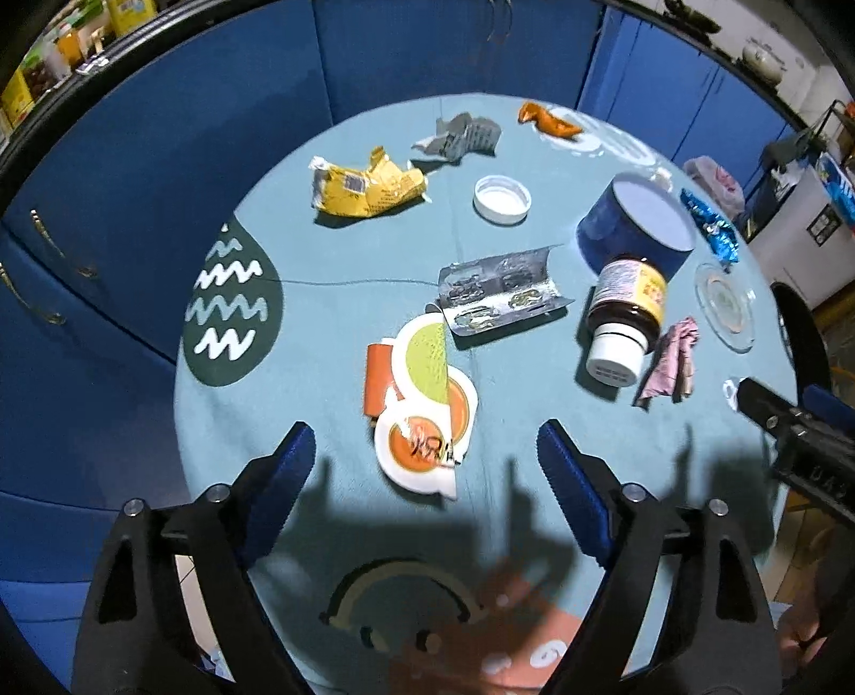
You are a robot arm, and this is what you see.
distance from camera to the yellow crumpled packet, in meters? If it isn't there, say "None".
0.200
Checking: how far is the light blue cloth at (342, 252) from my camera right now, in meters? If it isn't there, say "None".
0.198
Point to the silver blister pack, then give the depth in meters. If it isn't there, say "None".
(500, 292), 0.183 meters
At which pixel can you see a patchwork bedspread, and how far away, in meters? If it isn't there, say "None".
None
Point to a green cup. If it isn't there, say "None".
None
